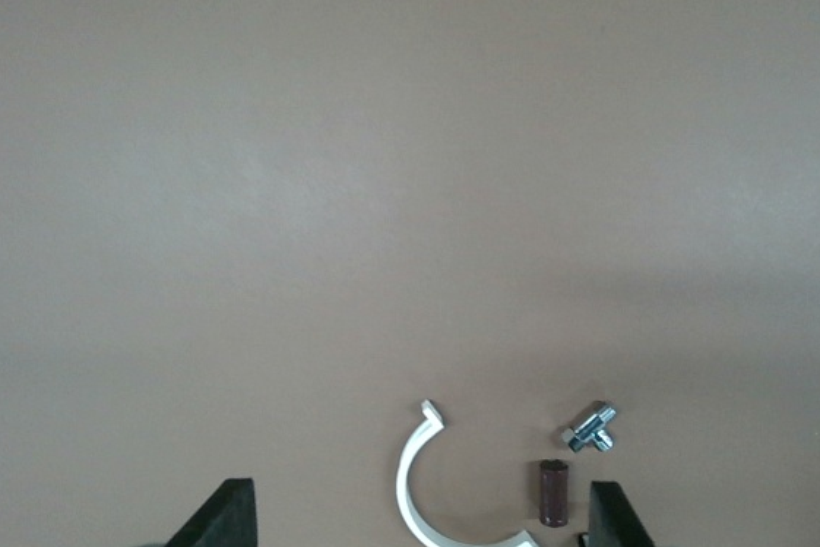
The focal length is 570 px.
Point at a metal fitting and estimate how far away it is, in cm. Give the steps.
Location: (591, 430)
Opposite edges: (574, 450), (616, 413)
Apparent size = √((616 - 574)² + (450 - 413)²) = 56 px
True size ≈ 5.6 cm
Depth = focal length × true size / apparent size = 570 × 5.6 / 56 = 57.0 cm
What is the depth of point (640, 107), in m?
0.551
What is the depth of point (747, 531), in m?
0.600
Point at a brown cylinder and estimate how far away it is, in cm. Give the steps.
Location: (556, 471)
Opposite edges: (553, 459), (553, 527)
Apparent size = 527 - 459 = 68 px
True size ≈ 6.8 cm
Depth = focal length × true size / apparent size = 570 × 6.8 / 68 = 57.0 cm
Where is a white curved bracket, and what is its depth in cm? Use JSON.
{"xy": [519, 544], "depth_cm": 58.0}
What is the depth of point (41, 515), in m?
0.594
